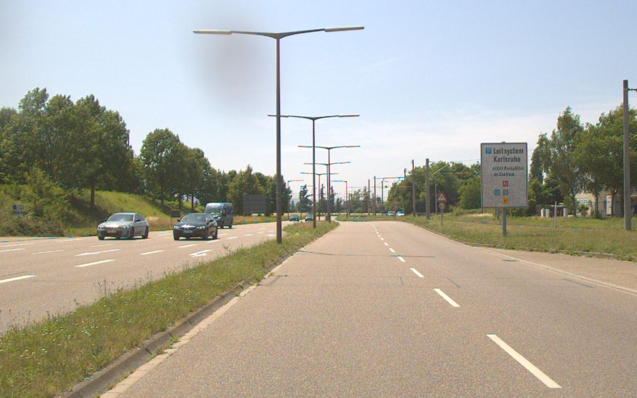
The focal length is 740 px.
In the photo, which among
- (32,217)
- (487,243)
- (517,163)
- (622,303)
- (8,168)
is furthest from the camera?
(8,168)

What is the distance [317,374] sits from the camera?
7.06 metres

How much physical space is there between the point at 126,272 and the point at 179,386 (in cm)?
1278

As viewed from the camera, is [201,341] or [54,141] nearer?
[201,341]

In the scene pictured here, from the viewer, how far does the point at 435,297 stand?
13862 mm

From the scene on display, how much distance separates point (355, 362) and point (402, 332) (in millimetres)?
2190

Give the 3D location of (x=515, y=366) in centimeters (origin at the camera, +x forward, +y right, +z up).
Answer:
(757, 204, -165)

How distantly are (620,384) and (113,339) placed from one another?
16.6 ft

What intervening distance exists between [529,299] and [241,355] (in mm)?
7374

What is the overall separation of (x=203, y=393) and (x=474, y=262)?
19.1 m

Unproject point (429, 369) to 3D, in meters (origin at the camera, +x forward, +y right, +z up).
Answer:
(7.30, 1.11, -1.62)

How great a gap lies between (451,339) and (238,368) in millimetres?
2871

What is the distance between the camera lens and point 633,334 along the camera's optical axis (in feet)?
31.3

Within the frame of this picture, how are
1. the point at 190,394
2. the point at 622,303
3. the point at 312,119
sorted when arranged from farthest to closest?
the point at 312,119 > the point at 622,303 > the point at 190,394

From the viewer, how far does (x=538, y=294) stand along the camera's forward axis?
14.6 metres

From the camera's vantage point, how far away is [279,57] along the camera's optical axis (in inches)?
1258

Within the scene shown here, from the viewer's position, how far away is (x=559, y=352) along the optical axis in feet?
27.1

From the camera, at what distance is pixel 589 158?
3081 inches

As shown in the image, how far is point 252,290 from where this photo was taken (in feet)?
49.1

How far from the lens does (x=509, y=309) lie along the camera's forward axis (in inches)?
475

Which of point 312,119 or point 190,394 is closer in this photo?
point 190,394

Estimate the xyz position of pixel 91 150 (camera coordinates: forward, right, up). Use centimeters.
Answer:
(6643, -1980, 400)

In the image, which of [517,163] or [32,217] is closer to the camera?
[517,163]
